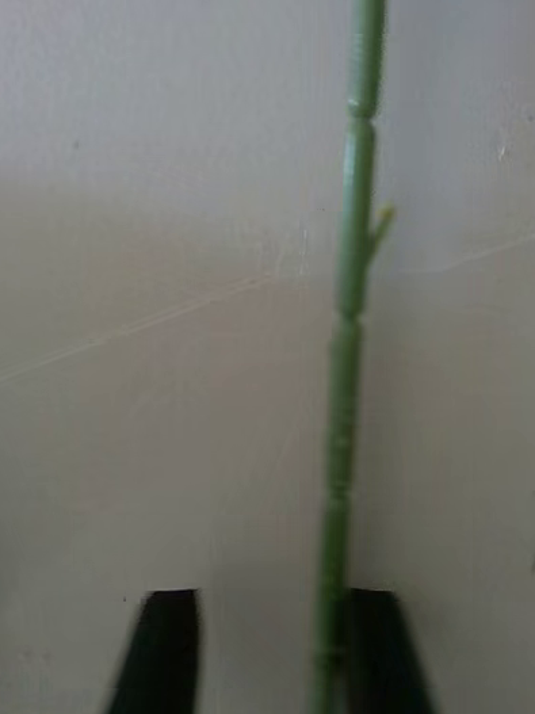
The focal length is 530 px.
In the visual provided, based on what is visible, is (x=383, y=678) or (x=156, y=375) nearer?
(x=383, y=678)

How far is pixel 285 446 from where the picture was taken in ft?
0.36

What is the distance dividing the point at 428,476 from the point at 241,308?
0.166 feet

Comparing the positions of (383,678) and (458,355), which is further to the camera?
(458,355)

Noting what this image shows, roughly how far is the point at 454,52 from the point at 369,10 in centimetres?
1.9

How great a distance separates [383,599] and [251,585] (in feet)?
0.10

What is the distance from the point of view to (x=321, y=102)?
10.4cm

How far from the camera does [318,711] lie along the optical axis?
0.370 ft

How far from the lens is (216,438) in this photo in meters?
0.11

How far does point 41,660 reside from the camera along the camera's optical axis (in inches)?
4.80

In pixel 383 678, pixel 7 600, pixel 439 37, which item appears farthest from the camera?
pixel 7 600

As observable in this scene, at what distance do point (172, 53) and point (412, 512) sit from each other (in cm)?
10.6

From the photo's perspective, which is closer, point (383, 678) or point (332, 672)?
point (383, 678)

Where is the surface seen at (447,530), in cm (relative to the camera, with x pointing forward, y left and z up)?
(10.6, -3.6, -3.5)

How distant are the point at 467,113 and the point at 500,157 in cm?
1.1

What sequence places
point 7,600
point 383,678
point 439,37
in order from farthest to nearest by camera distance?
point 7,600
point 439,37
point 383,678

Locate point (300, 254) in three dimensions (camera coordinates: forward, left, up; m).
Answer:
(0.107, -0.007, 0.021)

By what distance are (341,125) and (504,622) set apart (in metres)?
0.10

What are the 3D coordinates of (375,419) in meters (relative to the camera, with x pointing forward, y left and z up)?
(0.107, -0.022, -0.012)

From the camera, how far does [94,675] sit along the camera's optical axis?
12.0cm

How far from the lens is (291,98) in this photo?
0.343ft

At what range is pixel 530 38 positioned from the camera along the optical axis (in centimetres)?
9.7

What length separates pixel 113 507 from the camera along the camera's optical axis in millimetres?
117
